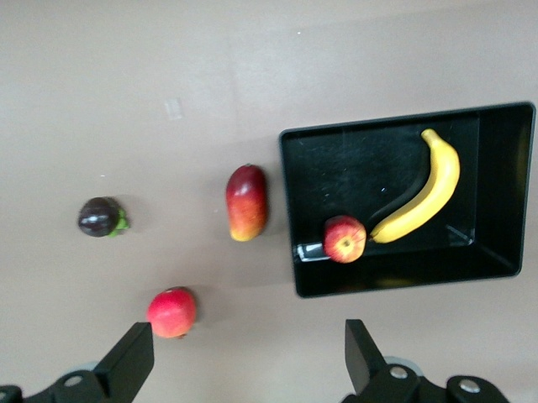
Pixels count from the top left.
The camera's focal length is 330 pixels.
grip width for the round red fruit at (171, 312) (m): 0.08
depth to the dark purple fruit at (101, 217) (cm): 49
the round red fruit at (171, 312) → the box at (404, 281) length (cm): 37
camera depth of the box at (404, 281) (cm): 48
